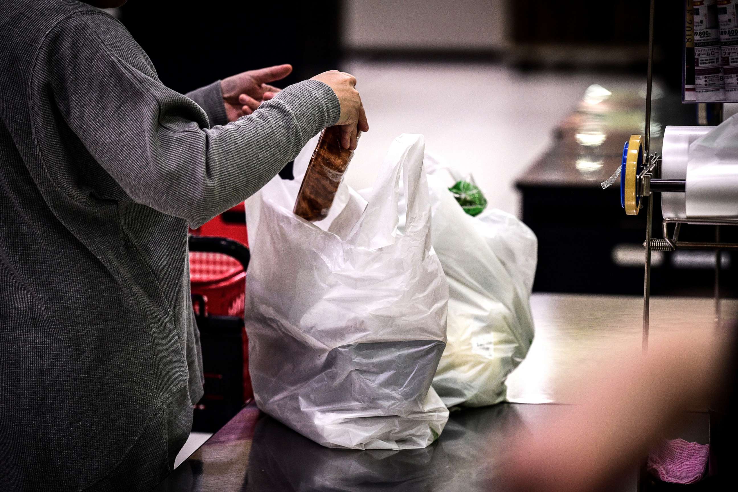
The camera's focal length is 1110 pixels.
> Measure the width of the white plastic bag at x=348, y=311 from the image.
0.27m
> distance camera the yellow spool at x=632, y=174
1.32m
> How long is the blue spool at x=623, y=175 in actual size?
0.08m
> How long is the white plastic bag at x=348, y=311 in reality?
0.41m
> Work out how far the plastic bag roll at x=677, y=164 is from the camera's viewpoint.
1.36m
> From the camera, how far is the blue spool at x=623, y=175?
1.34m
